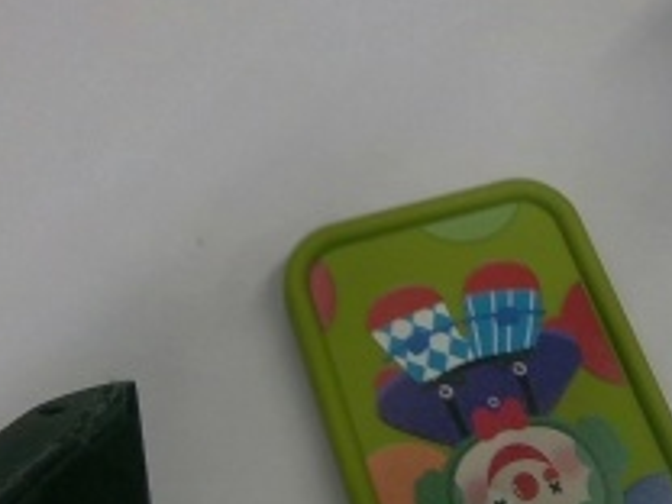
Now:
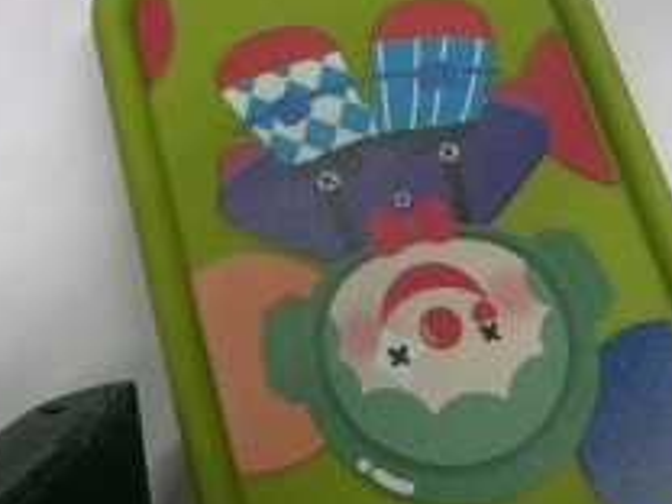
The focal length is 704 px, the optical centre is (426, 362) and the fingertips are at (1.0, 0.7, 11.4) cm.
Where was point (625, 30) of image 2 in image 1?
[618, 268]
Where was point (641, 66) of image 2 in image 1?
[633, 300]
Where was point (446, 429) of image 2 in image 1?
out of view
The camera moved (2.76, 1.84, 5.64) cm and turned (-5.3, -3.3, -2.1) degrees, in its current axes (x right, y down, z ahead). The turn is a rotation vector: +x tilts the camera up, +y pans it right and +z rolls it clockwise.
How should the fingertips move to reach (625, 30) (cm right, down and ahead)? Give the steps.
Same point in image 1: (618, 268)
Lens distortion: small
Corrected for the turn = (618, 268) rotated by (5.3, 3.3, 2.1) degrees = (671, 207)
Shift in y = 207 - 30 = 177 px
Pixels from centre = 207 - 362 = -155 px
Depth = (focal length * move down - pixels from centre * move ahead) / shift = (704 * 1.84 - (-155) * 5.64) / 177 = (1295.36 - (-874.2)) / 177 = 2169.56 / 177 = 12.3 cm
Right of the camera = (x - centre x) * depth / focal length = (625 - 426) * 12.3 / 704 = 3.5 cm
Down from the camera = (y - centre y) * depth / focal length = (30 - 362) * 12.3 / 704 = -5.8 cm
Offset = (right, down, depth) - fingertips = (3.5, -5.8, 12.3) - (1.0, 0.7, 11.4) = (2.5, -6.5, 0.9) cm
Between the fingers? no
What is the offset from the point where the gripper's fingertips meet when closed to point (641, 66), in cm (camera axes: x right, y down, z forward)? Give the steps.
Same point in image 1: (633, 300)
Lens distortion: small
Corrected for the turn = (633, 300) rotated by (5.3, 3.3, 2.1) degrees = (684, 240)
Shift in y = 240 - 66 = 174 px
Pixels from centre = 240 - 362 = -122 px
Depth = (focal length * move down - pixels from centre * move ahead) / shift = (704 * 1.84 - (-122) * 5.64) / 174 = (1295.36 - (-688.08)) / 174 = 1983.44 / 174 = 11.4 cm
Right of the camera = (x - centre x) * depth / focal length = (641 - 426) * 11.4 / 704 = 3.5 cm
Down from the camera = (y - centre y) * depth / focal length = (66 - 362) * 11.4 / 704 = -4.8 cm
Offset = (right, down, depth) - fingertips = (3.5, -4.8, 11.4) - (1.0, 0.7, 11.4) = (2.5, -5.5, 0.0) cm
Between the fingers? no
